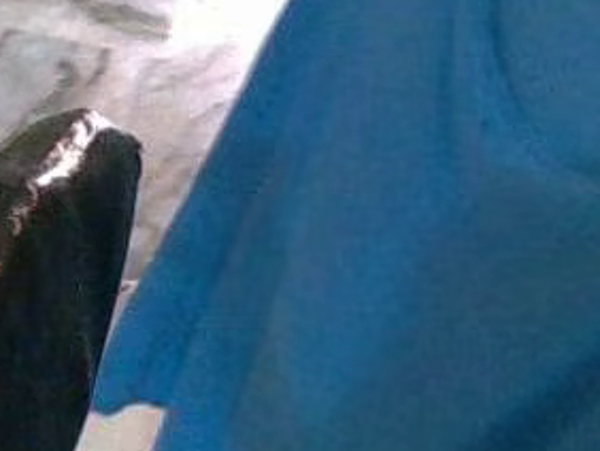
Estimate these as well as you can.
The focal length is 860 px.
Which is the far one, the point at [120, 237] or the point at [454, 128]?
The point at [454, 128]
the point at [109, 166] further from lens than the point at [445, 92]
Nope
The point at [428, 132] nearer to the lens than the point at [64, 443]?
Nope
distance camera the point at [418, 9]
Approximately 414 millimetres
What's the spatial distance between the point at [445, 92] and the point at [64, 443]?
Approximately 338 millimetres
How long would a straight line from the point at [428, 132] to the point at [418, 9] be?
Approximately 62 millimetres
